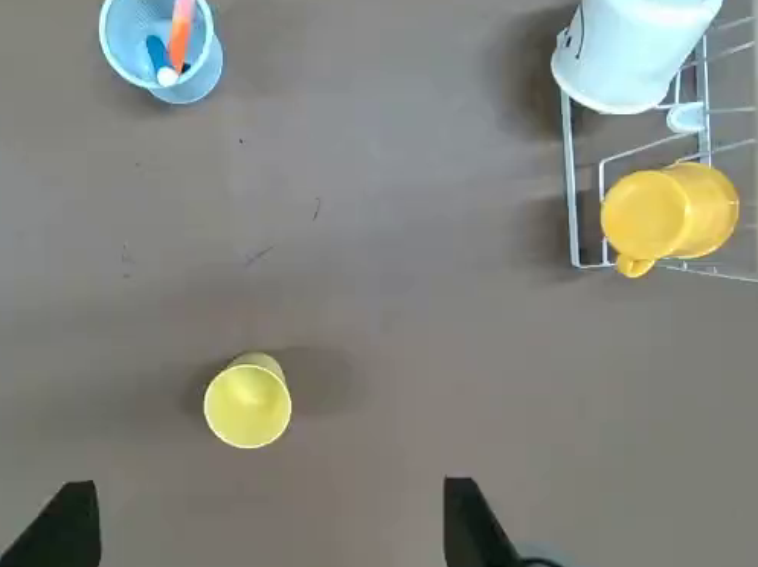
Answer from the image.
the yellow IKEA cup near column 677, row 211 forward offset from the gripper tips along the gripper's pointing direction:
26.6 cm
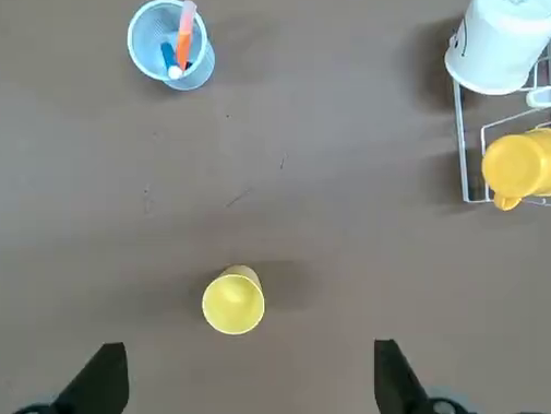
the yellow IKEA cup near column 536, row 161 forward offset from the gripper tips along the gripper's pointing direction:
26.9 cm
